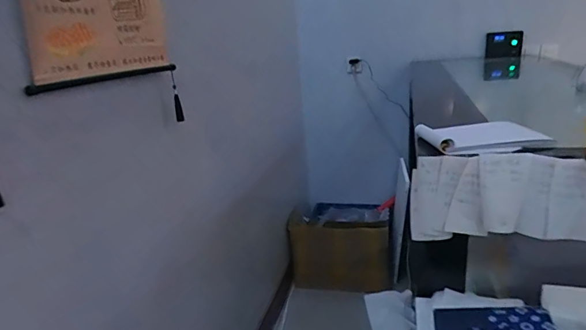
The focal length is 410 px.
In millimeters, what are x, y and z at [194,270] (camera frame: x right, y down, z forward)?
(-342, 364, 1413)

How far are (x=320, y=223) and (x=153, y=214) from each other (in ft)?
3.866

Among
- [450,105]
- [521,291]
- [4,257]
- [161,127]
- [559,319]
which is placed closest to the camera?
[559,319]

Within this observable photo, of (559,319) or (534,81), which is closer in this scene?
(559,319)

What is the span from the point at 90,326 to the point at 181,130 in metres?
0.538

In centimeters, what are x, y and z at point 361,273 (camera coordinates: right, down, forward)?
(33.7, 53.1, 199.7)

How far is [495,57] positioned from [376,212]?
103.9 centimetres

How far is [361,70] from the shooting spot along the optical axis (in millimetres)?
2309

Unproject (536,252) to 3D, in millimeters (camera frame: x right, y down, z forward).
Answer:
(458, 164, 768)

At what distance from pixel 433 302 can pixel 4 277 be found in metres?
0.765

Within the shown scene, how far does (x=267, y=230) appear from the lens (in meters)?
1.791

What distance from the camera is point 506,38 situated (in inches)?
82.30

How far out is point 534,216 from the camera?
2.159ft

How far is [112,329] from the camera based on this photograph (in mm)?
988

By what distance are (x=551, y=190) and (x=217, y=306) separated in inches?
49.24

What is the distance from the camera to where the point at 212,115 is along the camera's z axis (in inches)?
51.50

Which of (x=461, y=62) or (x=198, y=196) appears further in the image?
(x=461, y=62)

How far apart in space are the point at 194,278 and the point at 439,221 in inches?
38.29

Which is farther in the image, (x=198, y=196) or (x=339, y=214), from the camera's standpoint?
(x=339, y=214)

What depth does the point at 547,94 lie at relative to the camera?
6.843ft

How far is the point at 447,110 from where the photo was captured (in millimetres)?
2443

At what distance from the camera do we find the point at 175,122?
1.103 m

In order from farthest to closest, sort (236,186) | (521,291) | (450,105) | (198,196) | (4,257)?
(450,105)
(236,186)
(198,196)
(521,291)
(4,257)
